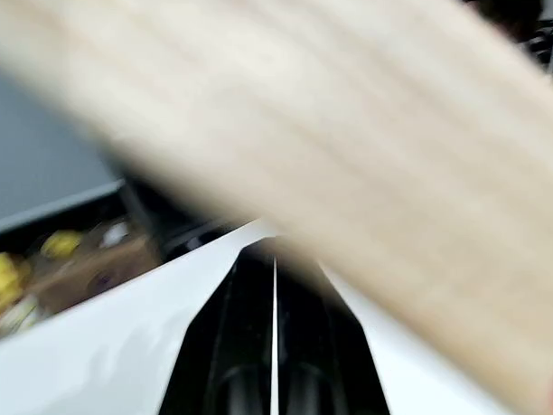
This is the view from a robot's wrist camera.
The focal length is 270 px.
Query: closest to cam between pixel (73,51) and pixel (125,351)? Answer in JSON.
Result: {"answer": "pixel (73,51)"}
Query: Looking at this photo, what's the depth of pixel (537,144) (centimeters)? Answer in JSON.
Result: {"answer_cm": 6}
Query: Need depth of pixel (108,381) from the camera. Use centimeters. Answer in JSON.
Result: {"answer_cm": 30}
